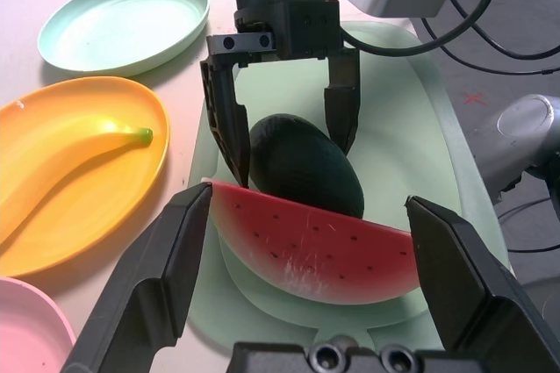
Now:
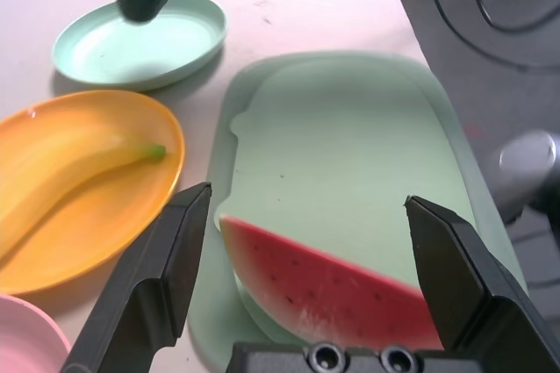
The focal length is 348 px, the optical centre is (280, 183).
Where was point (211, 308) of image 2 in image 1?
[199, 282]
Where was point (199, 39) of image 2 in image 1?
[184, 19]
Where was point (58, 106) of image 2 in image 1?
[46, 96]
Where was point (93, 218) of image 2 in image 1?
[86, 203]
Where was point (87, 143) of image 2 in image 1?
[76, 130]
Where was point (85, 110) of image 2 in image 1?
[73, 97]
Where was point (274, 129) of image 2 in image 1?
[258, 106]
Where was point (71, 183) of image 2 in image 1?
[63, 170]
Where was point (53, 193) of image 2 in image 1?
[46, 180]
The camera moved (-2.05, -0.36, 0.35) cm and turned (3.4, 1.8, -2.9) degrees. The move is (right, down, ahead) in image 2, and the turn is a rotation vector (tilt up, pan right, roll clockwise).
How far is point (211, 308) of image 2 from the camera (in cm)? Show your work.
Same point in image 1: (199, 282)
Lens distortion: small
Without the rotation = (199, 282) rotated by (-3.4, -1.8, 2.9) degrees = (180, 301)
Shift in x = 180 - 211 = -31 px
Pixels from centre = 180 - 280 = -100 px
Depth = (focal length × move right - pixels from centre × move ahead) / shift = (348 × (-2.05) - (-100) × 0.35) / (-31) = (-713.4 - (-35)) / (-31) = -678.4 / (-31) = 21.9 cm
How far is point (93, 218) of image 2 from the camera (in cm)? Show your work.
Same point in image 1: (86, 203)
Lens distortion: small
Without the rotation = (86, 203) rotated by (-3.4, -1.8, 2.9) degrees = (69, 214)
Shift in x = 69 - 93 = -24 px
Pixels from centre = 69 - 280 = -211 px
Depth = (focal length × move right - pixels from centre × move ahead) / shift = (348 × (-2.05) - (-211) × 0.35) / (-24) = (-713.4 - (-73.85)) / (-24) = -639.55 / (-24) = 26.6 cm
